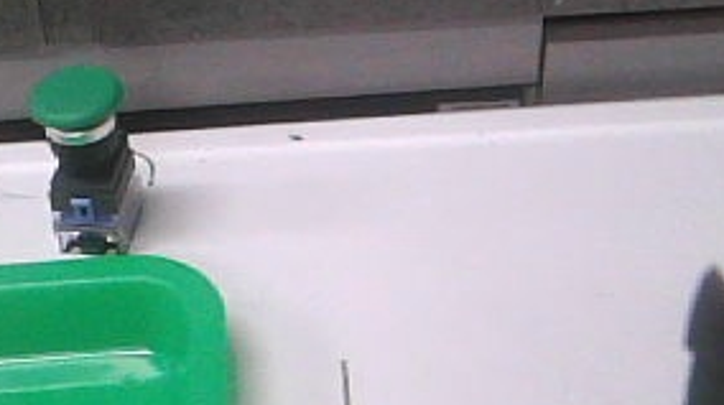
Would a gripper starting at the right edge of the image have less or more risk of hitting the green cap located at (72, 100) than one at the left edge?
Less.

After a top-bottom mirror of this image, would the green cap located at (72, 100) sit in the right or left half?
Left.

